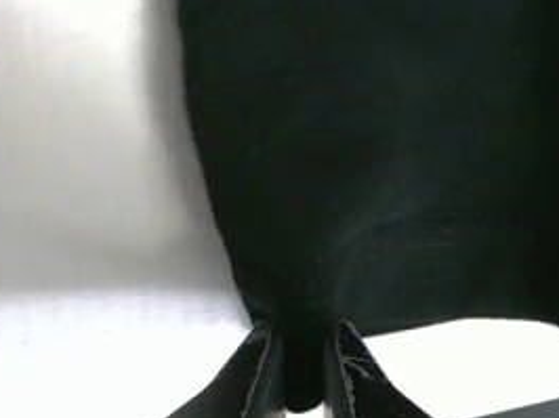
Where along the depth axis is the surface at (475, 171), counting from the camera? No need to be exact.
16 centimetres
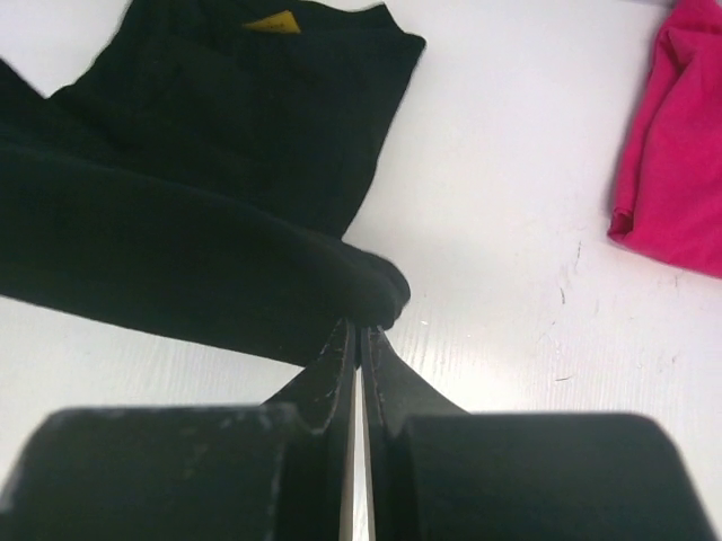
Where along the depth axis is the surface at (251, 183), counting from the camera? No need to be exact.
36 centimetres
